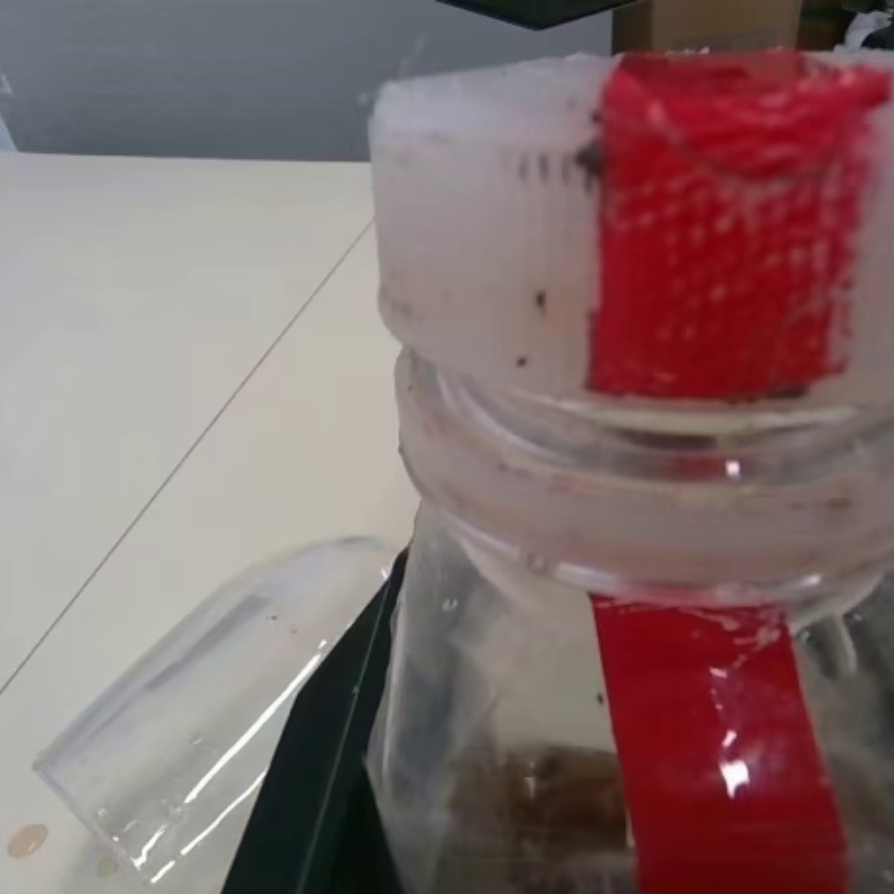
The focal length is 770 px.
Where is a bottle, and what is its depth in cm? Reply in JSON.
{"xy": [702, 292], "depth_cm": 6.9}
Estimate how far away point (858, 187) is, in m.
0.06
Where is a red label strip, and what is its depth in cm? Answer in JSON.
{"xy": [737, 154], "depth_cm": 6.1}
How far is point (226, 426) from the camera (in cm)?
33.4
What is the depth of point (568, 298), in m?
0.07
